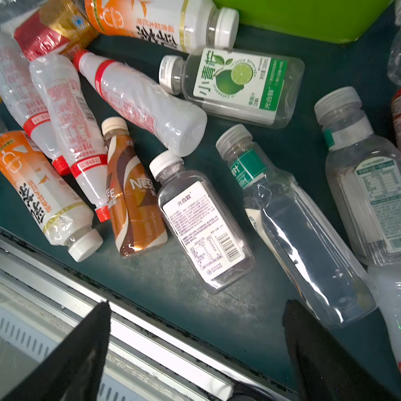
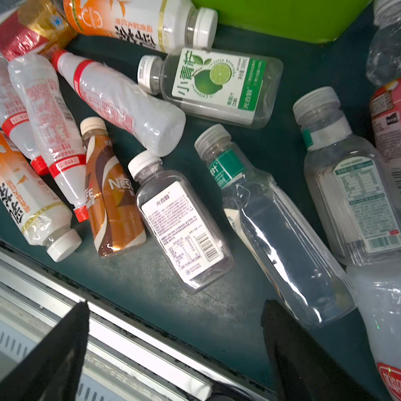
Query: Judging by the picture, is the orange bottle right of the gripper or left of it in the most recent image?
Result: Left.
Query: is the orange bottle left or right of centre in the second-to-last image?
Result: Left.
